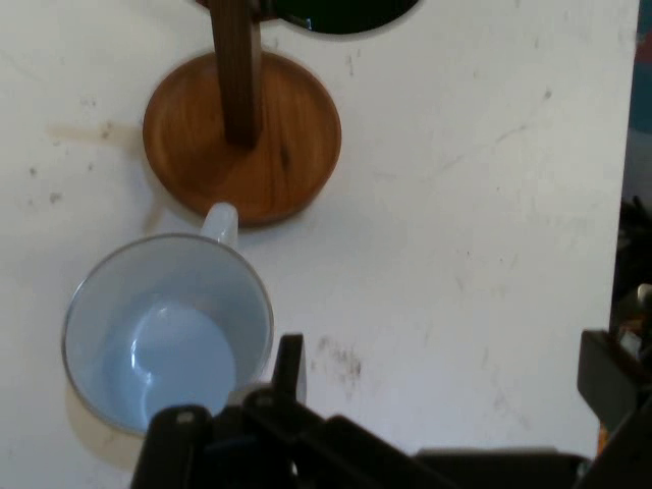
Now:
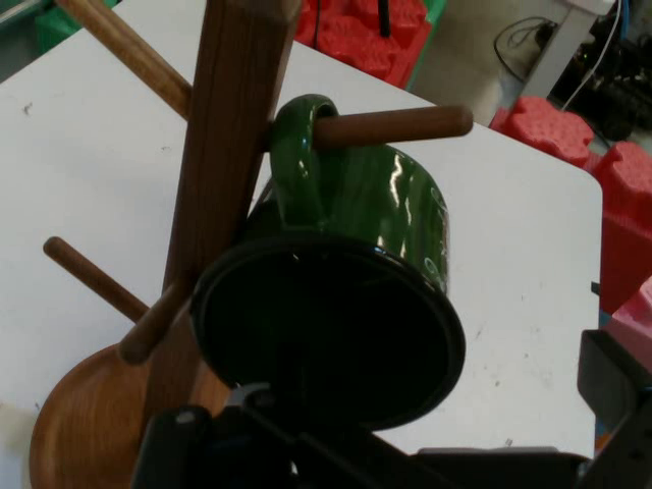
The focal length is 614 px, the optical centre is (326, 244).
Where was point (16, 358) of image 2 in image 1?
[112, 87]
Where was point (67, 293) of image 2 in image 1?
[136, 31]
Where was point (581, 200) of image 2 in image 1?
out of view
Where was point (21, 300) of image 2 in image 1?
[101, 42]
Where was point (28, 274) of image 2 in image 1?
[99, 20]
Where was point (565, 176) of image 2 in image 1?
out of view
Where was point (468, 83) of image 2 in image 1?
out of view
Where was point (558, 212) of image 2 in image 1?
out of view
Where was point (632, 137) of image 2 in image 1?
out of view
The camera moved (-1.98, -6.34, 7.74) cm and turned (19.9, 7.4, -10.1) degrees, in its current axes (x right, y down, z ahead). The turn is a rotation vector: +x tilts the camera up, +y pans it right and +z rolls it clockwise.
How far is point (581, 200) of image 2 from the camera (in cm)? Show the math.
Match in image 1: out of view, so can't triangulate
Estimated depth: about 70.8 cm
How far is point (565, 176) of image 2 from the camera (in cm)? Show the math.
Match in image 1: out of view, so can't triangulate
Estimated depth: about 73.0 cm
